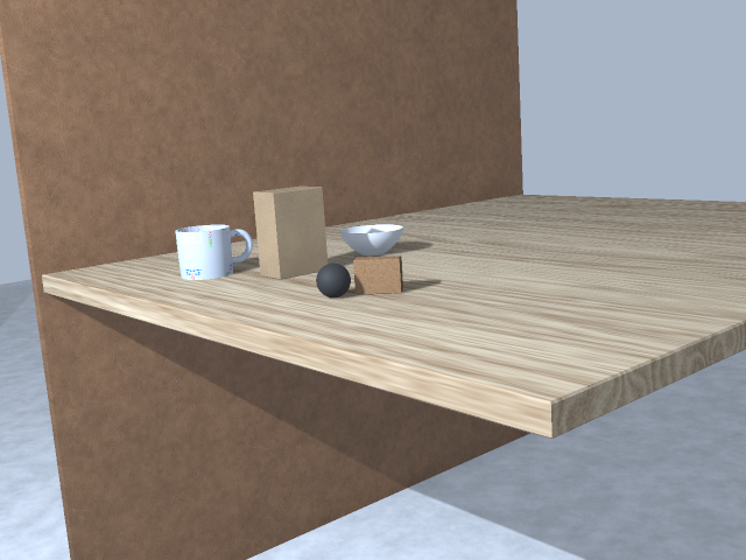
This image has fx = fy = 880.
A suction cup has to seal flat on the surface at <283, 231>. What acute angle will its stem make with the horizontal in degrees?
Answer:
around 0 degrees
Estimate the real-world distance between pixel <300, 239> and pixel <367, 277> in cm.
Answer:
around 19 cm
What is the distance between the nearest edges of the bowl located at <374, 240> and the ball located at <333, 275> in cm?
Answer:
around 26 cm
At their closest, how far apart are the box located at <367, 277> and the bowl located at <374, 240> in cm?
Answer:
around 24 cm
